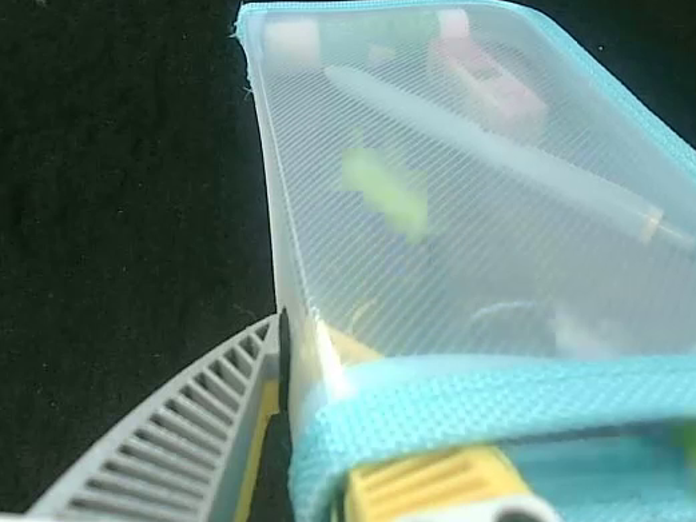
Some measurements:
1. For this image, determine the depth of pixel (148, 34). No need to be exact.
270 mm
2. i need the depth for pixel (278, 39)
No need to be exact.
256 mm
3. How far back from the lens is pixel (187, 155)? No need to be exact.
257 mm
